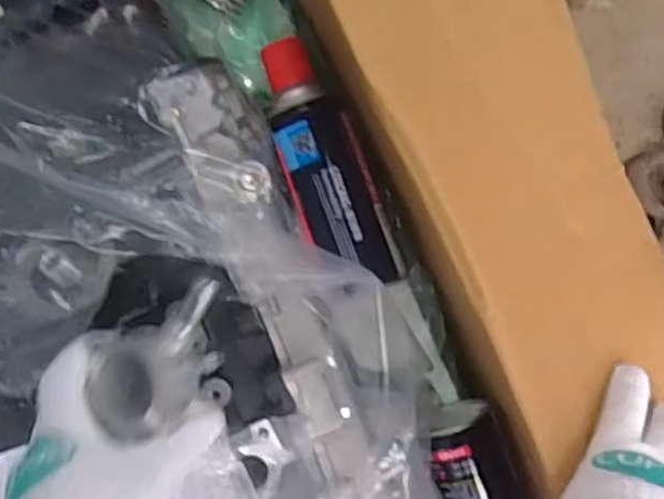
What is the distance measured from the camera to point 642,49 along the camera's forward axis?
727 millimetres

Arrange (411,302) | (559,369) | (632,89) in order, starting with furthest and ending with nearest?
(632,89) > (411,302) > (559,369)

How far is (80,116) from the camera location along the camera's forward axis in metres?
0.485

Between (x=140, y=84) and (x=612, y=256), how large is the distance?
1.135ft

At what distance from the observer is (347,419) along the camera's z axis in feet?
1.707

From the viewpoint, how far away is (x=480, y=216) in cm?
42.2

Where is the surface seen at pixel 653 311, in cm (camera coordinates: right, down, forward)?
(23.4, 4.5, 54.9)

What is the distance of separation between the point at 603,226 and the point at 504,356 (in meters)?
0.179

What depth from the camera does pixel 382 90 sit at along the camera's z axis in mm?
403

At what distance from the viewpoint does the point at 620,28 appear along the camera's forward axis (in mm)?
727

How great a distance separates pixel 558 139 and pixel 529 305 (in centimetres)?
14.7

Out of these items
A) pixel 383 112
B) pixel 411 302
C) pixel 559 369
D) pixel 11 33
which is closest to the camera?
pixel 383 112

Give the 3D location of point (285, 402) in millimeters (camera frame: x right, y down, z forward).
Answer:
(-32, 105, 517)

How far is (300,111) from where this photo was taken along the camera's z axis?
0.530 meters

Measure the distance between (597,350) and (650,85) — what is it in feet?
1.165

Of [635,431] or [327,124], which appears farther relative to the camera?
[327,124]

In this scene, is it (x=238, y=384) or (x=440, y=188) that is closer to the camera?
(x=440, y=188)

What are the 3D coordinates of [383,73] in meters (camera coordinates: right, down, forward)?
(0.028, -0.094, 0.406)

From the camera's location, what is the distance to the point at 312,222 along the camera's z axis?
20.92 inches

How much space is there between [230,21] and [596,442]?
1.260 ft

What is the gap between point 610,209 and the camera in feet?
1.801

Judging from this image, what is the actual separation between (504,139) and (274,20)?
20.4cm

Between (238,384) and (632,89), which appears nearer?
(238,384)
